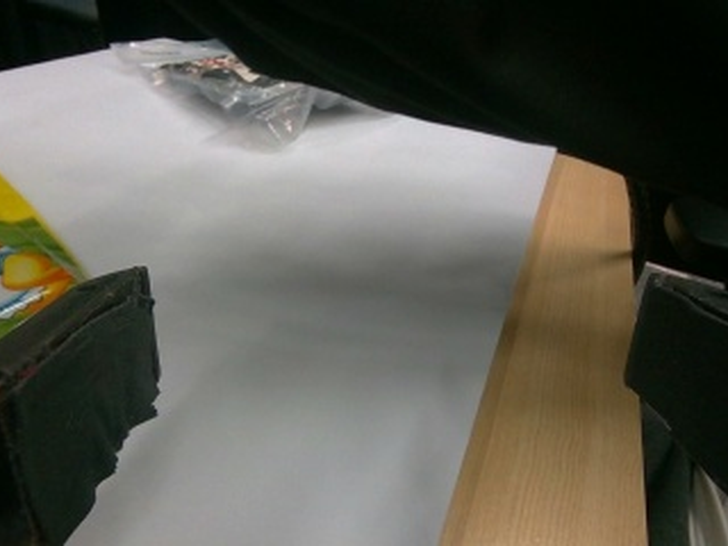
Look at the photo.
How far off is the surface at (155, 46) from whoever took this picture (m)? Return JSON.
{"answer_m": 0.560}
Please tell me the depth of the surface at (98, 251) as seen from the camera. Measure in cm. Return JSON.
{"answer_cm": 25.6}
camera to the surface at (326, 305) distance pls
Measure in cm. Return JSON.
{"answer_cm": 24.8}
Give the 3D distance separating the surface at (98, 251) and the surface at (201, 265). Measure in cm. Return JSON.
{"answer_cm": 5.5}
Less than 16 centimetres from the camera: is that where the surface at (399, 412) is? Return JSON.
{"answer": false}
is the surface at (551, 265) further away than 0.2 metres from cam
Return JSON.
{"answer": true}
